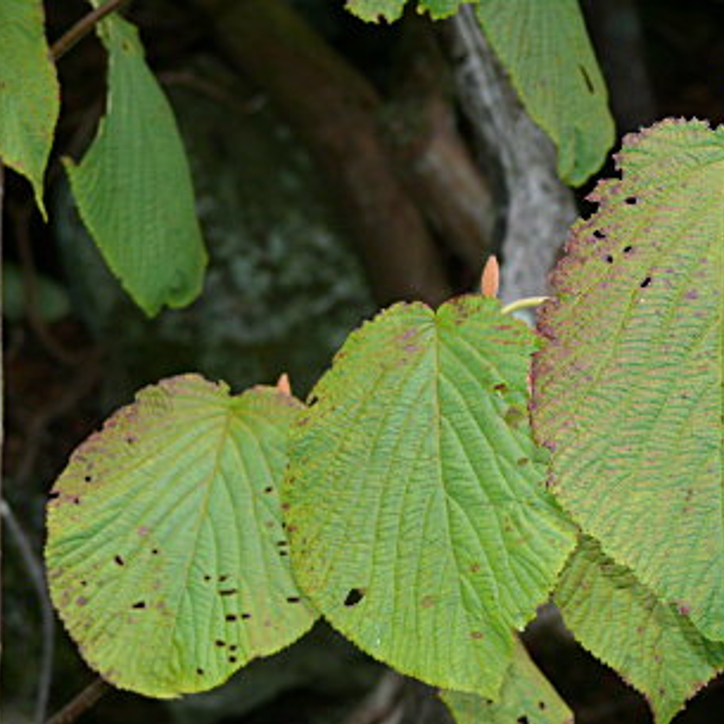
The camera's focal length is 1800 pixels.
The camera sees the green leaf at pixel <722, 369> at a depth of 52.2 cm.
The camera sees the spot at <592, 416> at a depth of 52.5 cm.
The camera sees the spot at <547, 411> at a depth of 52.6 cm.
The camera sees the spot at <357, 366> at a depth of 56.8 cm.
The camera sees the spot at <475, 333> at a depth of 56.5 cm.
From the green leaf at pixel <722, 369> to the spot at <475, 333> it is 8.6 cm.
